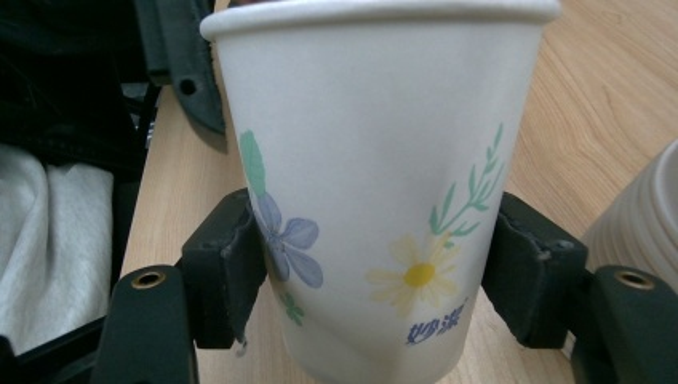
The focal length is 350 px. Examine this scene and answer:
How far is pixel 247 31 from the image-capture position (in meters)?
0.055

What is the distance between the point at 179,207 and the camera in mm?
242

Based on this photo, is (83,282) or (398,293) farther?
(83,282)

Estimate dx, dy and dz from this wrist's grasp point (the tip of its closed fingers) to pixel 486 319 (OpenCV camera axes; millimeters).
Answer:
(65, 57, 61)

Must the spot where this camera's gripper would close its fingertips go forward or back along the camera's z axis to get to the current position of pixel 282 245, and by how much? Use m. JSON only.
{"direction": "back", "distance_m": 0.039}

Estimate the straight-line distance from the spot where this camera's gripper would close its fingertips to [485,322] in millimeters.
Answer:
106

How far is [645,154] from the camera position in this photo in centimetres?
21.5

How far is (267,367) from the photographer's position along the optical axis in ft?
0.572

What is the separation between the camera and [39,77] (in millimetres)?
291

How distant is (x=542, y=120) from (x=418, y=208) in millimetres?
227

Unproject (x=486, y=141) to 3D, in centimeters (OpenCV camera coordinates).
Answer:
(2.6, -0.9, 6.1)

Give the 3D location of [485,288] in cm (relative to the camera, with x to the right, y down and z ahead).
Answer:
(3.7, 2.5, 8.8)

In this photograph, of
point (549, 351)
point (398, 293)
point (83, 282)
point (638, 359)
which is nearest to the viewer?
point (638, 359)

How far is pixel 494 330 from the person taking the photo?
170mm

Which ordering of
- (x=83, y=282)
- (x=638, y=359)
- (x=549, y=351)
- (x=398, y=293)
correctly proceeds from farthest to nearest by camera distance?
(x=83, y=282) → (x=549, y=351) → (x=398, y=293) → (x=638, y=359)

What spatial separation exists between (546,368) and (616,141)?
15.7cm

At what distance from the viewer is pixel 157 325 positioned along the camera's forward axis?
0.056 m

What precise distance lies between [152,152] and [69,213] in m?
0.072

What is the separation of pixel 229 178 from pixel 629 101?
0.287 metres

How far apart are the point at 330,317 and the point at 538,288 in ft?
0.141

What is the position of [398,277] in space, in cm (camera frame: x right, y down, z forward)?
(1.2, 1.7, 6.8)

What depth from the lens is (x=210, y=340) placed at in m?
0.072

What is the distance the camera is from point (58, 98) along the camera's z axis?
0.300 metres

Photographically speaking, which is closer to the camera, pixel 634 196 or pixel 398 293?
pixel 398 293

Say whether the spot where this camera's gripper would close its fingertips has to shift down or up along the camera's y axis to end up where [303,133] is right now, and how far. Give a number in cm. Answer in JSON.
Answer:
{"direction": "up", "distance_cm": 1.6}

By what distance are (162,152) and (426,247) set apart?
10.44 inches
